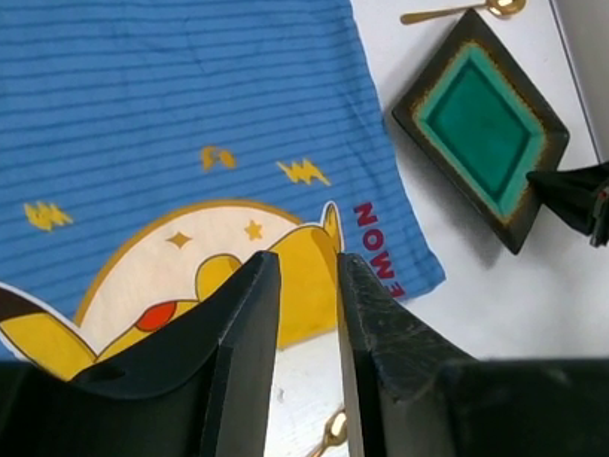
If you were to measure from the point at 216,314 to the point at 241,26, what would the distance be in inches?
17.08

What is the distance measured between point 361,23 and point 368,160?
0.483 feet

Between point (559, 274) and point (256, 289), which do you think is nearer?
point (256, 289)

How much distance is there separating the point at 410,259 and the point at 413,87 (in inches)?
6.99

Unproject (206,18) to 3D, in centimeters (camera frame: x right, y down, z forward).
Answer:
(-8.0, -17.2, 47.2)

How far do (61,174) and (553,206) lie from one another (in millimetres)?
507

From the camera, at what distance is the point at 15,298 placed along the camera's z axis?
0.380 metres

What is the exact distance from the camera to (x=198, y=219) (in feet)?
1.489

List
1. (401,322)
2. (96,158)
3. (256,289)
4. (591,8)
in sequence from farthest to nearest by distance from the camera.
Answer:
(591,8) → (96,158) → (256,289) → (401,322)

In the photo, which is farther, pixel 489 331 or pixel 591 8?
pixel 591 8

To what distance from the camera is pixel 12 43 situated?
0.387 metres

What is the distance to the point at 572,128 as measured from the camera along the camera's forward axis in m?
0.763

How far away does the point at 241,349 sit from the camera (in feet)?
0.313

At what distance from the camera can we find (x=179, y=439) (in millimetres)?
59

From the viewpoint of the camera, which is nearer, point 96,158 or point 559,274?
point 96,158

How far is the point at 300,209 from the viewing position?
1.655ft

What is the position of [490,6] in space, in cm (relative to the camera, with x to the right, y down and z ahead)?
(23.1, -27.5, 69.8)

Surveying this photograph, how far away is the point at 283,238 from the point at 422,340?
0.405m

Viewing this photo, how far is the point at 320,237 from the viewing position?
1.673ft

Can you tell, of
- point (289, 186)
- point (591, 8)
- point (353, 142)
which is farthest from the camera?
point (591, 8)

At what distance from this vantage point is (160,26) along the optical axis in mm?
449

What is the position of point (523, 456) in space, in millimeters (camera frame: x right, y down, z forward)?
(12, 12, 31)

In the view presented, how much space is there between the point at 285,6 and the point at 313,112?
99 millimetres
